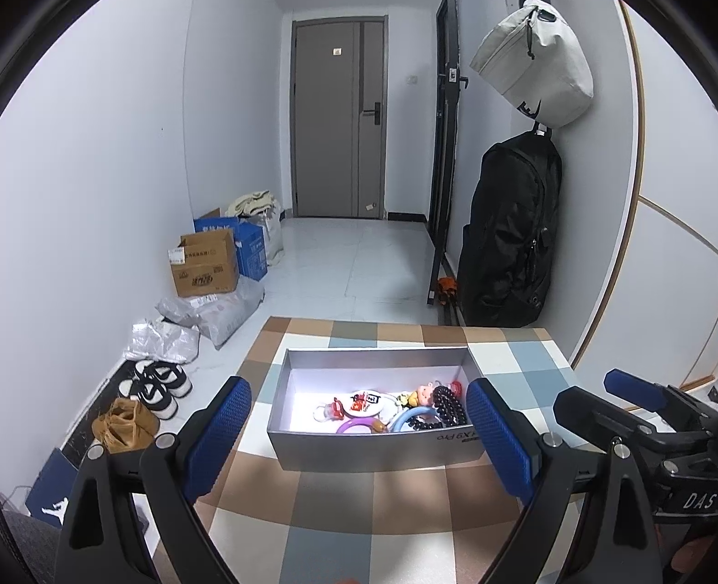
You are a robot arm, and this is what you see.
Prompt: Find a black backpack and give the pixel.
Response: x=514, y=236

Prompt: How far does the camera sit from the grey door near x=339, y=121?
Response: Measured from the camera, the grey door near x=339, y=121 is 84 inches away.

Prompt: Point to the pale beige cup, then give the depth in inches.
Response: I can't find the pale beige cup in this picture.

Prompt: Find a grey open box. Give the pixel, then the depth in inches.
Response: x=284, y=433, 7 inches

